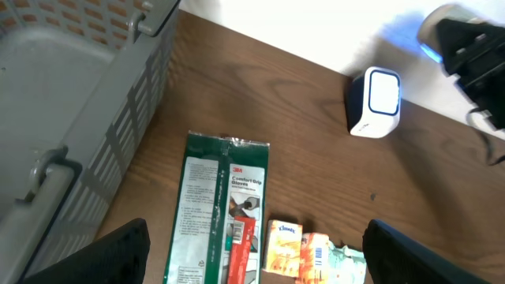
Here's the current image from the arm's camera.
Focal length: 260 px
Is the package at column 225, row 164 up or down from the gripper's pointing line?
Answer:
down
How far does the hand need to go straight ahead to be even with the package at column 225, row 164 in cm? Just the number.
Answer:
29.3
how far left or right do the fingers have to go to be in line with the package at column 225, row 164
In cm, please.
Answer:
left 4.8
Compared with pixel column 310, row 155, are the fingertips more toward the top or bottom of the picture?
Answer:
bottom
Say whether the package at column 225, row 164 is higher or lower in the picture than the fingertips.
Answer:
higher
